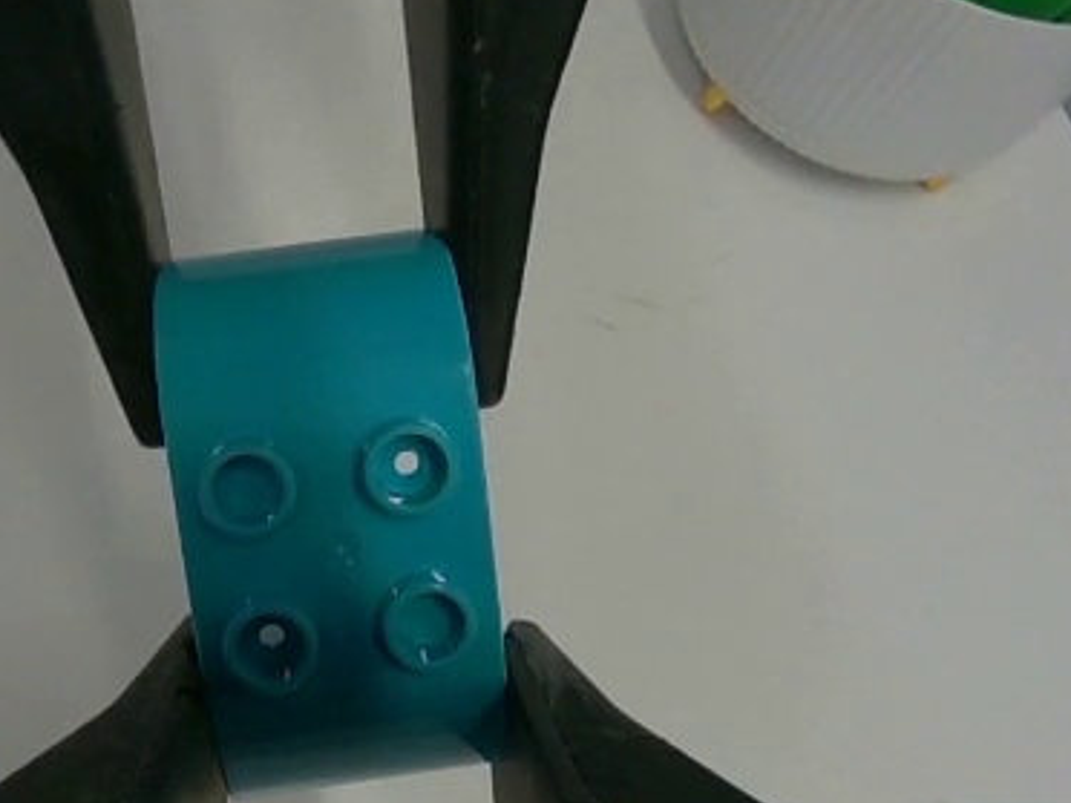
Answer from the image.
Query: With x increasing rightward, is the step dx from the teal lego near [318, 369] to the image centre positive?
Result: yes
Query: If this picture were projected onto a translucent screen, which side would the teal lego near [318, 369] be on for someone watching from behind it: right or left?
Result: right
